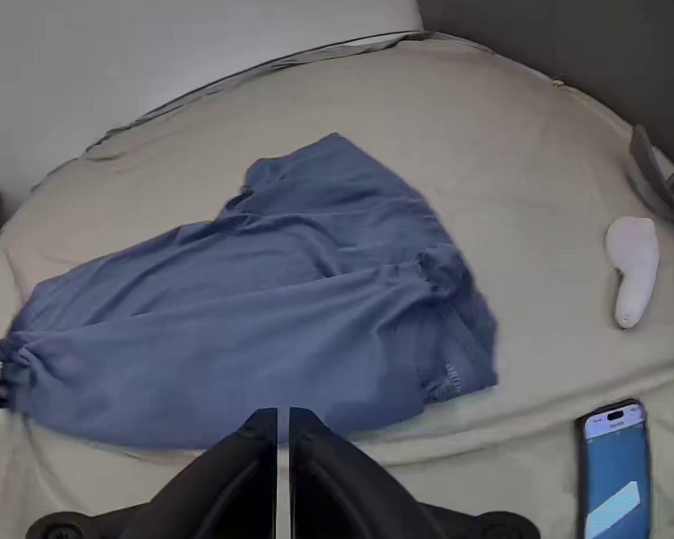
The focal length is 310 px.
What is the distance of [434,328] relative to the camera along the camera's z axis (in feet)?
0.79

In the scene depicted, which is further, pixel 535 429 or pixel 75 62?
pixel 75 62

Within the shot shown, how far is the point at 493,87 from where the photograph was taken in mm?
524

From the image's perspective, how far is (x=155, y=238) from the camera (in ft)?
1.26

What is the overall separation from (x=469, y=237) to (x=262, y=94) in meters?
0.70

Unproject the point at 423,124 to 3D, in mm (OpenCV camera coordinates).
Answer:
(146, -233, 460)

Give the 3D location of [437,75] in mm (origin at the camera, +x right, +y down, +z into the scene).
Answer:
(246, -438, 601)

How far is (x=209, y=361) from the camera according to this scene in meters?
0.25

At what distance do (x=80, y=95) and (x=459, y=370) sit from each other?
1564mm

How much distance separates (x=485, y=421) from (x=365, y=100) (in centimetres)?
58.0

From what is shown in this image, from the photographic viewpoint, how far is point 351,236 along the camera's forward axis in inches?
12.73

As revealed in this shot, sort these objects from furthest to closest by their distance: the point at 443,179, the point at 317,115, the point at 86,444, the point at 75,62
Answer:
the point at 75,62 → the point at 317,115 → the point at 443,179 → the point at 86,444

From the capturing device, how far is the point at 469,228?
0.31 meters

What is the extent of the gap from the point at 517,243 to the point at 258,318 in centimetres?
26.6

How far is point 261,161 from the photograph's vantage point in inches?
17.82

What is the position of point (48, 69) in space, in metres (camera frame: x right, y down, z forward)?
(-1.143, -0.889, 0.707)

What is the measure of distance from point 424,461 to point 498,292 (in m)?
0.16

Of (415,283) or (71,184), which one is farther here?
(71,184)

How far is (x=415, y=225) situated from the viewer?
1.038 feet

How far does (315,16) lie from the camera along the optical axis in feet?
3.07

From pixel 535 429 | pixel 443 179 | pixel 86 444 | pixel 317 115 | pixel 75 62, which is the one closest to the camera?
pixel 535 429

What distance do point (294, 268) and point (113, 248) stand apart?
13.80 inches
